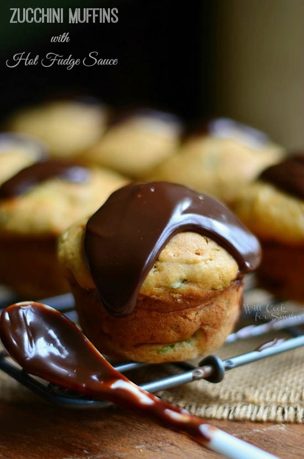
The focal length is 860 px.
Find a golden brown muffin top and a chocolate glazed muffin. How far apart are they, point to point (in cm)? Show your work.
Golden brown muffin top: pixel (168, 268), depth ≈ 27.4 cm
Chocolate glazed muffin: pixel (158, 271), depth ≈ 27.3 cm
Offset across the image ≈ 0.3 cm
Depth offset = 27.4 - 27.3 = 0.1 cm
Distance = √(offset across the image² + depth offset²) = √(0.3² + 0.1²) = 0.3 cm
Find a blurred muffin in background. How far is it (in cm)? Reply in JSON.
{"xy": [219, 158], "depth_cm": 41.3}
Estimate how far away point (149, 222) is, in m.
0.275
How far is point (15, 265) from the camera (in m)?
0.370
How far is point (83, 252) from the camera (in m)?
0.283
